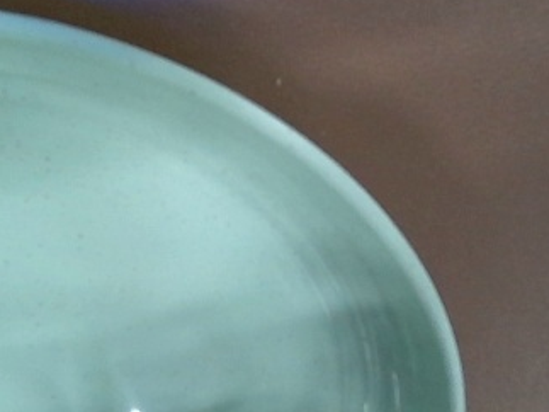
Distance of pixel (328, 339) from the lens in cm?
around 14.7 centimeters
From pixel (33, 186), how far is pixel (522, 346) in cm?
around 12.0 centimeters
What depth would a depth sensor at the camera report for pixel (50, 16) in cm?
around 11.6 centimeters
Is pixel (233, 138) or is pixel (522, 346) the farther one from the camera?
pixel (522, 346)
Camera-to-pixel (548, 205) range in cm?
around 14.5 centimeters
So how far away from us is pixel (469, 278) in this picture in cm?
around 15.1 centimeters
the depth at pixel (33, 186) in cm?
around 12.5 centimeters
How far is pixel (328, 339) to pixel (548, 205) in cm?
around 5.6 centimeters
